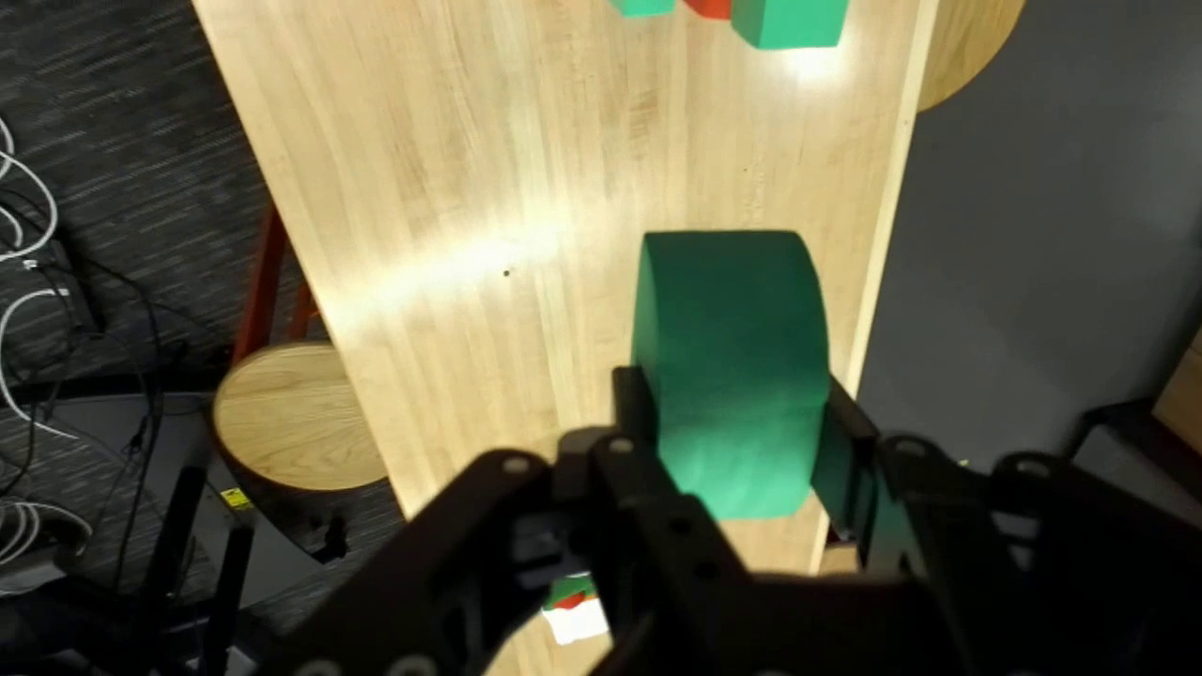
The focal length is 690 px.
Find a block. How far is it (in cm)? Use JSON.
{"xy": [737, 346], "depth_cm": 14.4}
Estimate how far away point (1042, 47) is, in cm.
178.3
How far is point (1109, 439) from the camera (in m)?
2.895
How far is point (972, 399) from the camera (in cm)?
268.2
